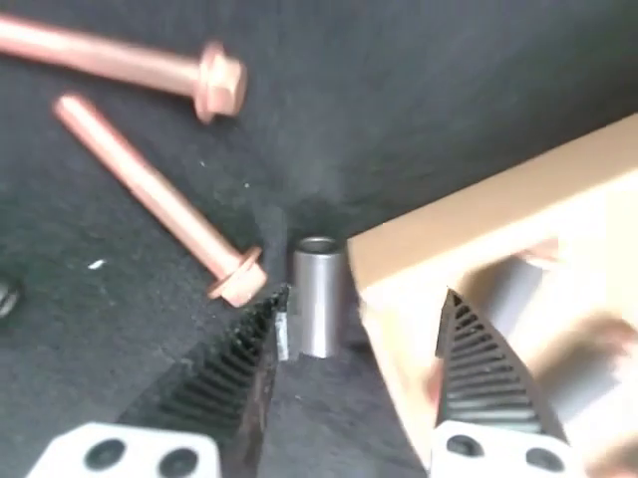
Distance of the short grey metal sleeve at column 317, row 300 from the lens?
It's roughly 14.6 centimeters from the lens.

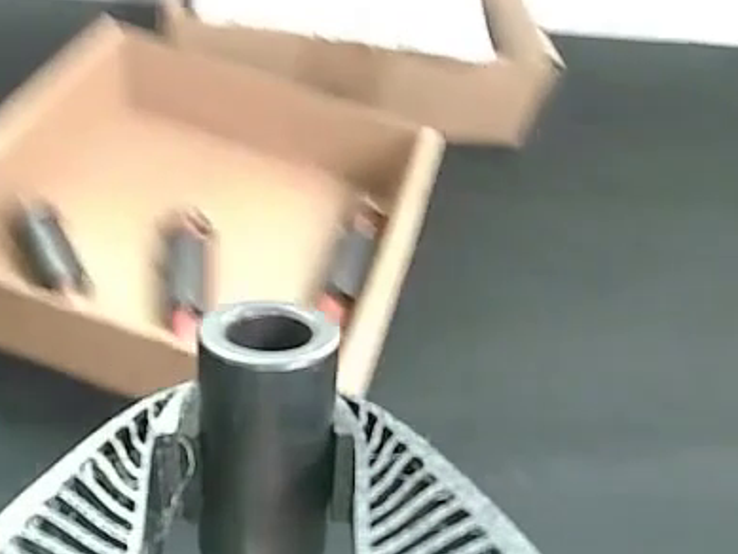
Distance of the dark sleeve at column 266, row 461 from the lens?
It's roughly 11.8 centimeters from the lens.

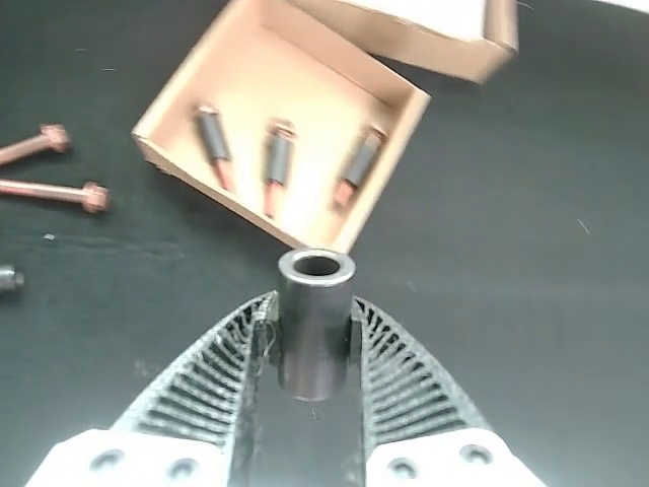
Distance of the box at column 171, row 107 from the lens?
It's roughly 31.7 centimeters from the lens.

